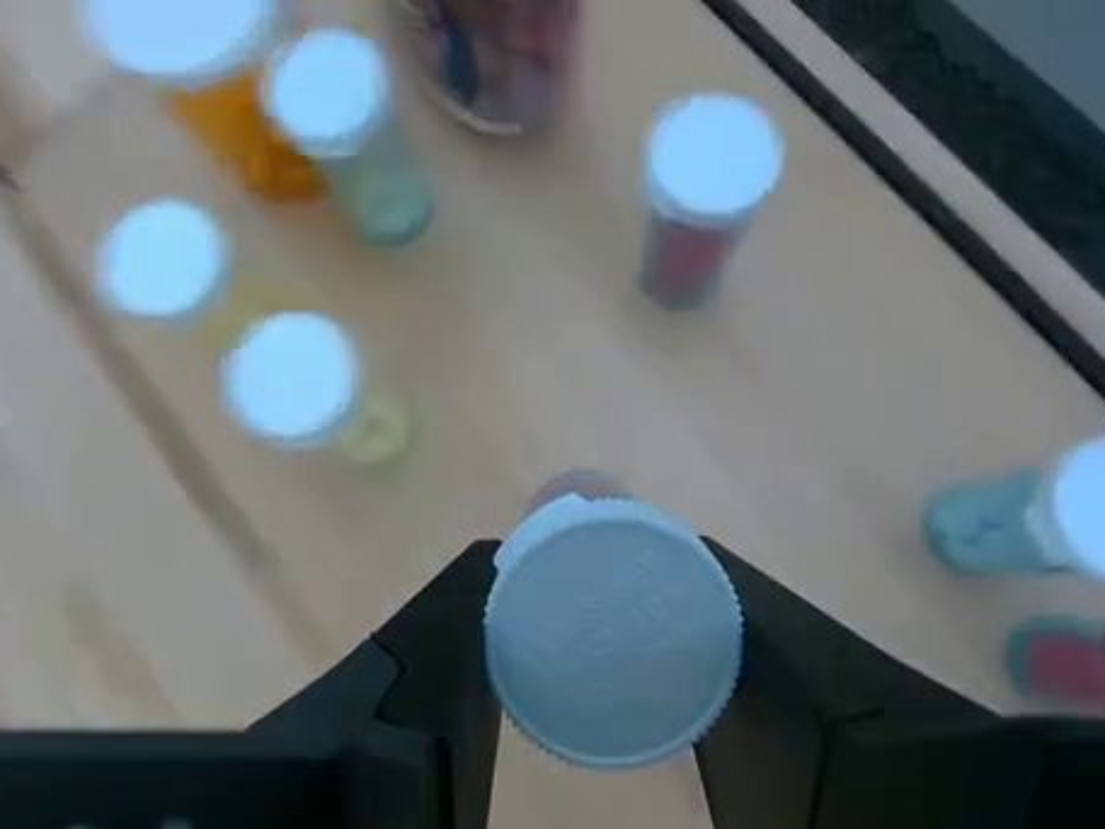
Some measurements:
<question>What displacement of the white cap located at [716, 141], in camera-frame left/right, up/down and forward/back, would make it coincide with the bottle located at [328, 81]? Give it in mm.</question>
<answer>79 mm to the left, 17 mm up, 10 mm forward</answer>
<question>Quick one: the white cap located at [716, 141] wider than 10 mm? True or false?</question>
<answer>true</answer>
